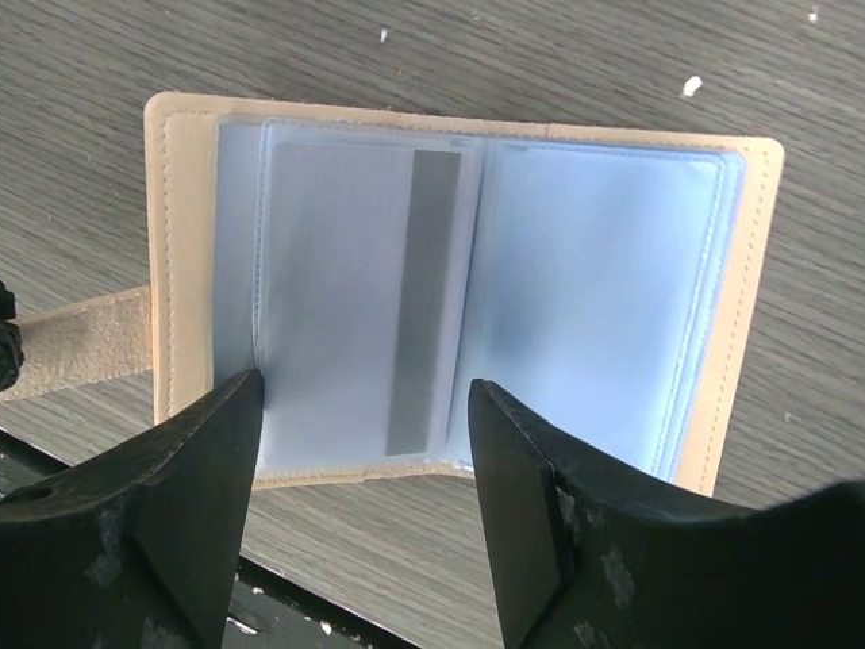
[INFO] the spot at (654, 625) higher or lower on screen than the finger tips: lower
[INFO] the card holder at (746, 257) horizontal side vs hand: right
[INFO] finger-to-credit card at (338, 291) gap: 2.7 cm
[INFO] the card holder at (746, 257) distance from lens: 14.9 cm
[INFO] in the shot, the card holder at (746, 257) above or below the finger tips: above
